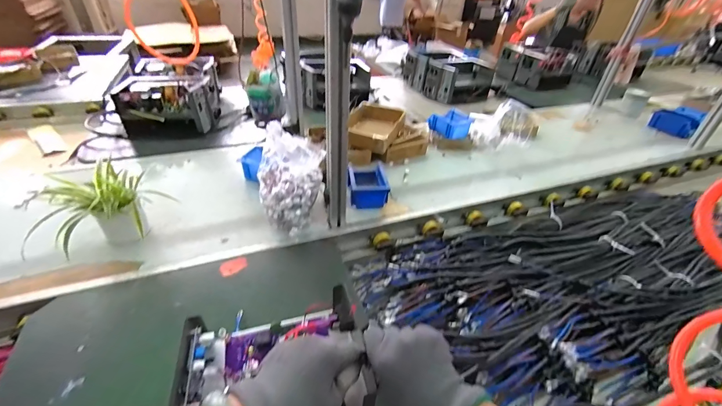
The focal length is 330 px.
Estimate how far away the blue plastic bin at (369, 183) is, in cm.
94.1
